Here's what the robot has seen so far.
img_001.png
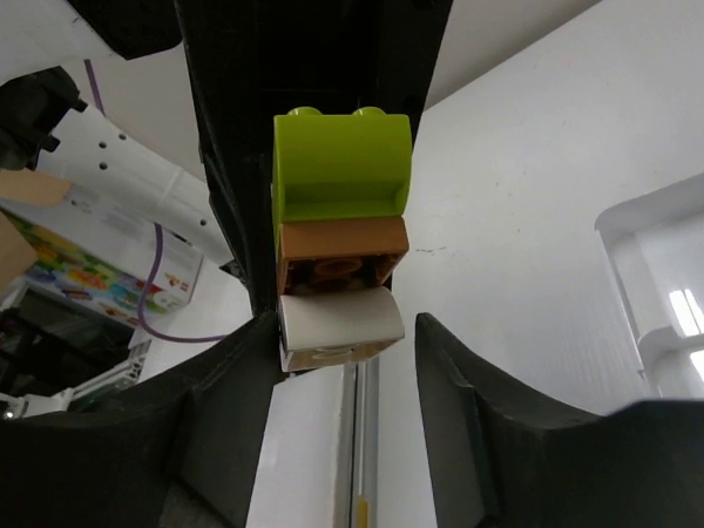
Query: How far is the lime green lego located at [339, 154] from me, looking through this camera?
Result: 105 millimetres
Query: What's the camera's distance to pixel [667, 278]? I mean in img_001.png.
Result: 334 millimetres
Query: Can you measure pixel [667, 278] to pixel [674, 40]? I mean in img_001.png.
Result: 272 millimetres
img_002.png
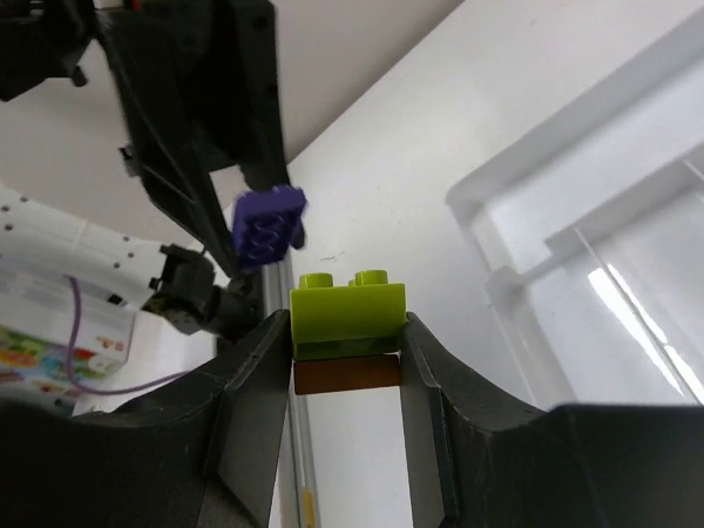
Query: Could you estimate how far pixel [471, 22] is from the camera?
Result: 603 millimetres
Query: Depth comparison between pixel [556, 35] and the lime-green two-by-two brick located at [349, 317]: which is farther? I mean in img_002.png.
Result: pixel [556, 35]
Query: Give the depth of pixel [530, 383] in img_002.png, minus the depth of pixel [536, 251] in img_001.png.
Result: -87 millimetres
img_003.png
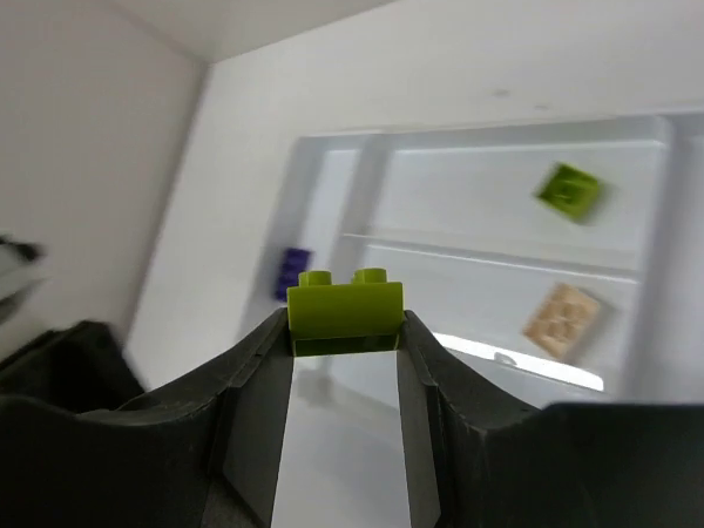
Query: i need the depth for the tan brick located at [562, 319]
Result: 305 millimetres
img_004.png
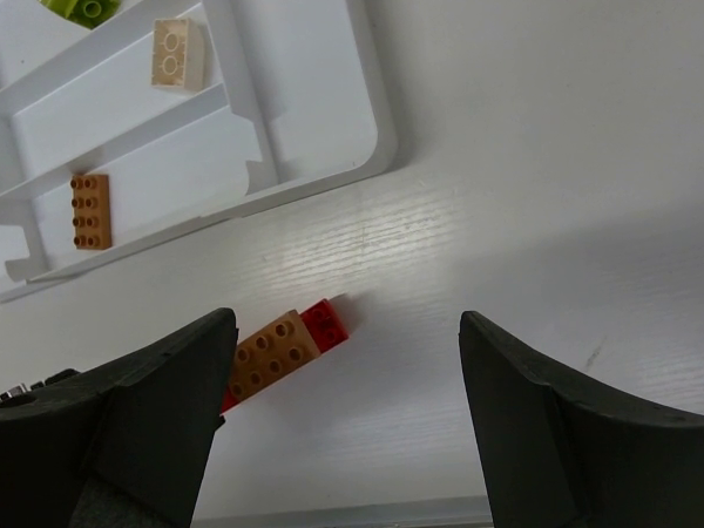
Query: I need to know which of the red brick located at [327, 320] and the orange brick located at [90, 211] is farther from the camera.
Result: the orange brick
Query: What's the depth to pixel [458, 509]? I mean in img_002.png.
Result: 64 millimetres
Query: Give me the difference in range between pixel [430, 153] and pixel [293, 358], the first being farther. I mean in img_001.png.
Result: 489 millimetres
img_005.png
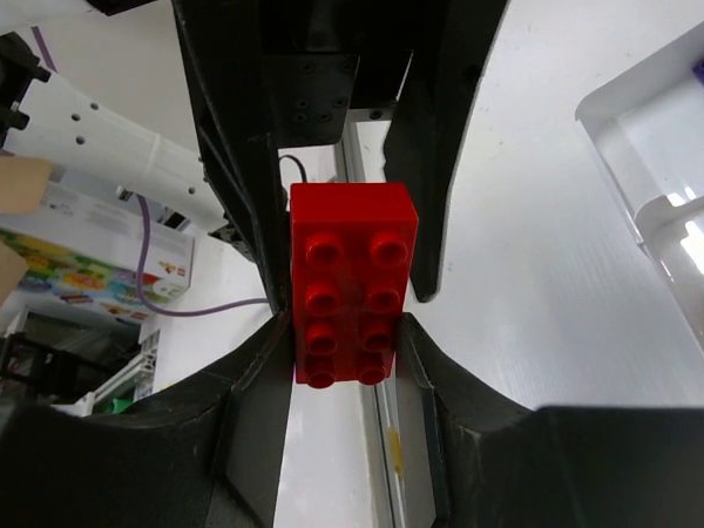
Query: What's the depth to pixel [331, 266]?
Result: 115 millimetres
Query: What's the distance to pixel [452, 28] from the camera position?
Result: 137 millimetres
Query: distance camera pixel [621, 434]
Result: 32 millimetres
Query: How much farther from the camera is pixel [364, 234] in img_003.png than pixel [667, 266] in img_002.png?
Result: 163 millimetres
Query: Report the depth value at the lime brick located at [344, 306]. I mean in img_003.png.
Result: 127 millimetres
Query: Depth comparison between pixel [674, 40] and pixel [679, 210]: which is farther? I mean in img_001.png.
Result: pixel [674, 40]
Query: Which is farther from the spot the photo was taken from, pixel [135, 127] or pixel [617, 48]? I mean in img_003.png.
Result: pixel [135, 127]
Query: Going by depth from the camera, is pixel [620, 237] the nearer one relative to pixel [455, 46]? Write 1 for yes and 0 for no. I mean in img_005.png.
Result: 0
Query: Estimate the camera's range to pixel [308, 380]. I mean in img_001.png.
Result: 535 millimetres
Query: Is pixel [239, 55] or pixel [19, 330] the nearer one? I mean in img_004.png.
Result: pixel [239, 55]
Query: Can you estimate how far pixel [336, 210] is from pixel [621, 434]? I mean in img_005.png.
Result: 89 millimetres
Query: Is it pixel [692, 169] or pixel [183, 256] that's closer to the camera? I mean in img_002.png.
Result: pixel [692, 169]
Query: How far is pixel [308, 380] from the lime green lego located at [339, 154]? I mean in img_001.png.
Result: 462 millimetres
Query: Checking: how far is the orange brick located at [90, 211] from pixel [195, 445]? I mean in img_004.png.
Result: 340 millimetres
